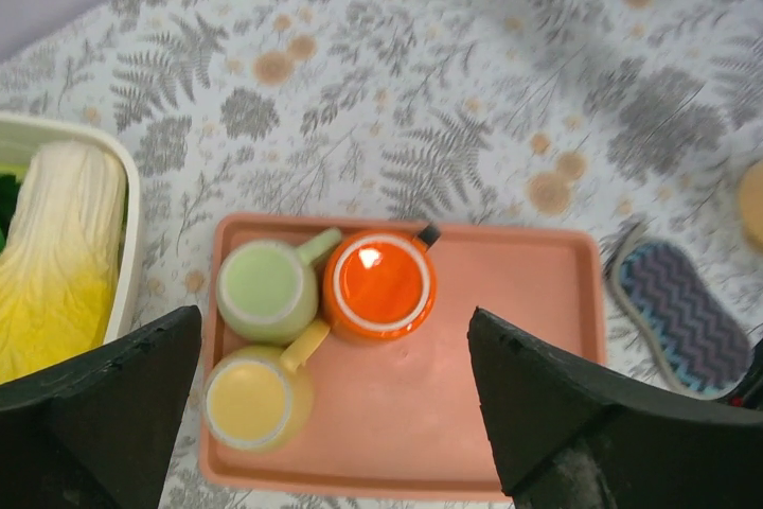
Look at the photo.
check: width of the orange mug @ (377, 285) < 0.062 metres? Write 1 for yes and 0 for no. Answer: 0
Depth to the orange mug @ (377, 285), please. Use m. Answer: 0.332 metres
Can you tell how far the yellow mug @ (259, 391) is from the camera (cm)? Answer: 29.1 centimetres
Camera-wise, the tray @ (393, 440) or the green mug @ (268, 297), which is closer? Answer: the green mug
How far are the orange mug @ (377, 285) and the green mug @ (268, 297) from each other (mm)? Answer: 80 millimetres
